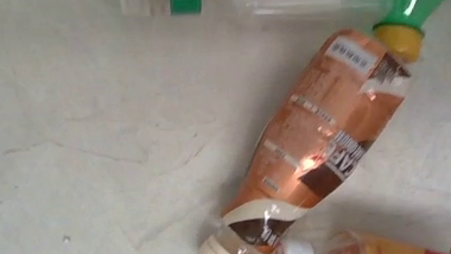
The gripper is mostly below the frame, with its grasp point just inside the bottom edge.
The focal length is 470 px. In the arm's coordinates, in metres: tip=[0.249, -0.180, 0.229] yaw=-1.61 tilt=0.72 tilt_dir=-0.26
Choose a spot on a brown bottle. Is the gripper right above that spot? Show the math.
Brown bottle: pixel (316, 138)
Going straight down, the gripper lands at: (154, 202)
Error right in the image ~ 0.084 m
Error up in the image ~ 0.035 m
Image right, in the arm's axes = (cos(yaw), sin(yaw)) = (cos(-1.61), sin(-1.61)) = (-0.039, -0.999)
Image up, in the arm's axes = (-sin(yaw), cos(yaw)) = (0.999, -0.039)
Move = error right * image right + error up * image up = 0.084 * (-0.039, -0.999) + 0.035 * (0.999, -0.039) = (0.032, -0.085) m
Target = tip + move = (0.249, -0.180) + (0.032, -0.085) = (0.281, -0.265) m
Distance to move = sqrt(0.032**2 + (-0.085)**2) = 0.091 m
Lined up (within 0.02 m)? 0.091 >= 0.02, so no
